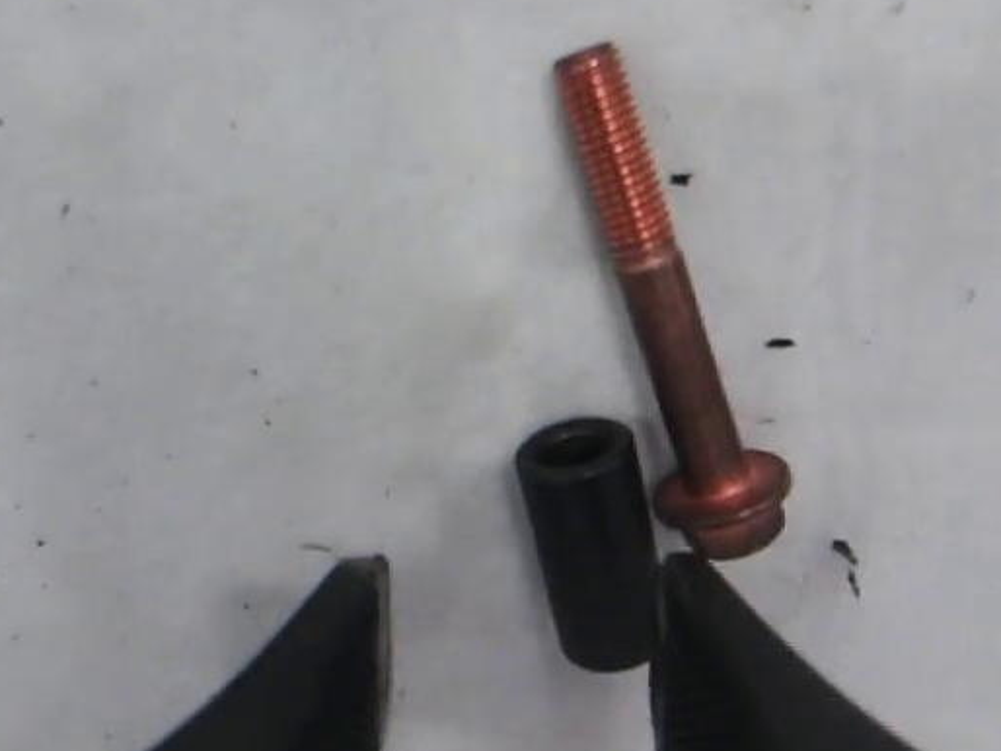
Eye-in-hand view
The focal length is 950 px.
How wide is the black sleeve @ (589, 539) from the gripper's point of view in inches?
0.7 in
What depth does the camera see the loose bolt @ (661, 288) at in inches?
5.3 in
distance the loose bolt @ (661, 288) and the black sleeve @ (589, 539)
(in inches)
1.5 in
